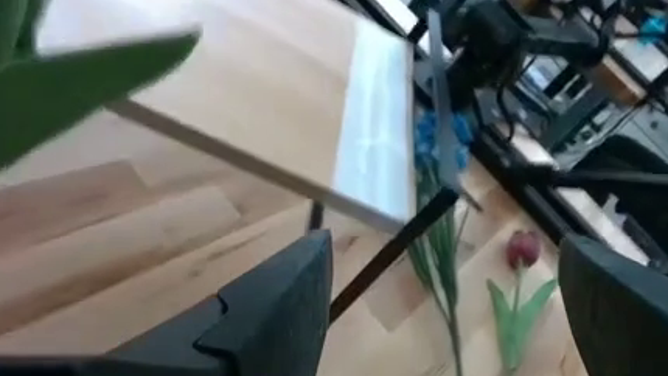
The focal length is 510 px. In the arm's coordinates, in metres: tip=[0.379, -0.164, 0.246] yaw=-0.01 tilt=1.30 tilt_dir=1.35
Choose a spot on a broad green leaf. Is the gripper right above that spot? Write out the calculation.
Broad green leaf: pixel (16, 75)
Where the gripper would land: below the image
Offset right in the image ≈ -0.092 m
Offset up in the image ≈ 0.015 m
Image right, in the arm's axes = (cos(yaw), sin(yaw)) = (cos(-0.01), sin(-0.01)) = (1.000, -0.010)
Image up, in the arm's axes = (-sin(yaw), cos(yaw)) = (0.010, 1.000)
Move = offset right × image right + offset up × image up = -0.092 × (1.000, -0.010) + 0.015 × (0.010, 1.000) = (-0.092, 0.016) m
Goal = tip + move = (0.379, -0.164) + (-0.092, 0.016) = (0.287, -0.148) m
Distance to move = √((-0.092)² + 0.016²) = 0.093 m
Lined up (within 0.02 m)? 0.093 ≥ 0.02, so no
